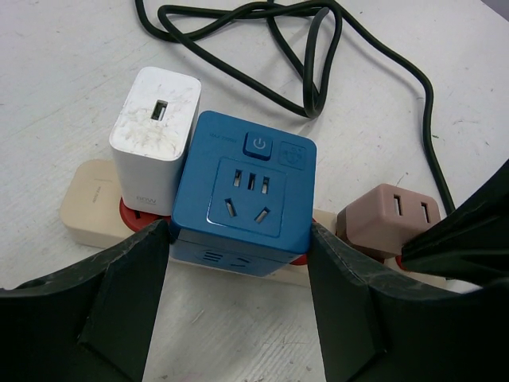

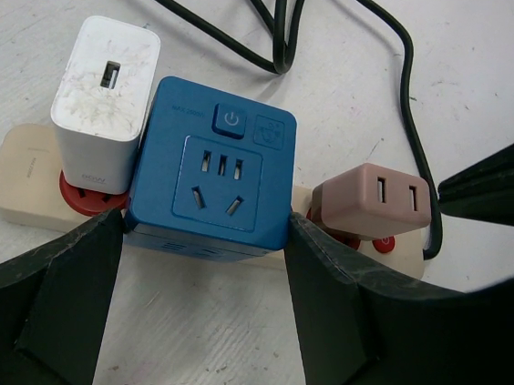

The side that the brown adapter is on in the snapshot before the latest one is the right.
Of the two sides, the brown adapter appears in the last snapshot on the right.
